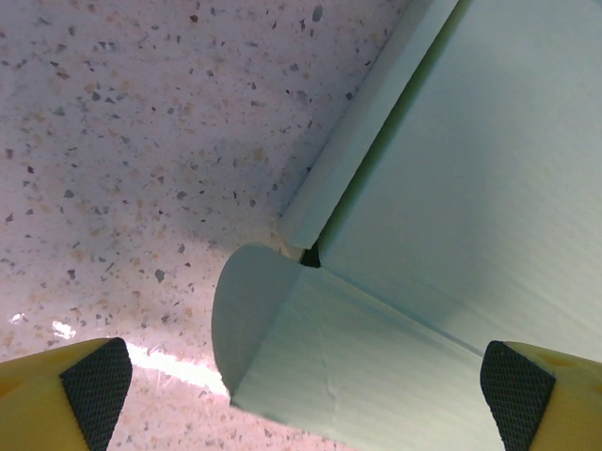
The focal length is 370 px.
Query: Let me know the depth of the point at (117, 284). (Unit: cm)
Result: The point at (117, 284) sits about 12.4 cm away.
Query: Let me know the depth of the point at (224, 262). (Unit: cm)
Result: The point at (224, 262) sits about 13.0 cm away.
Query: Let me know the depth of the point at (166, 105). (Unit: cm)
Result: The point at (166, 105) sits about 11.9 cm away.
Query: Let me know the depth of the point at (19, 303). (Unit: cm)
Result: The point at (19, 303) sits about 11.9 cm away.
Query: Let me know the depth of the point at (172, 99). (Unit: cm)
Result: The point at (172, 99) sits about 11.9 cm away.
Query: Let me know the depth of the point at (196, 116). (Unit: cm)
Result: The point at (196, 116) sits about 12.2 cm away.
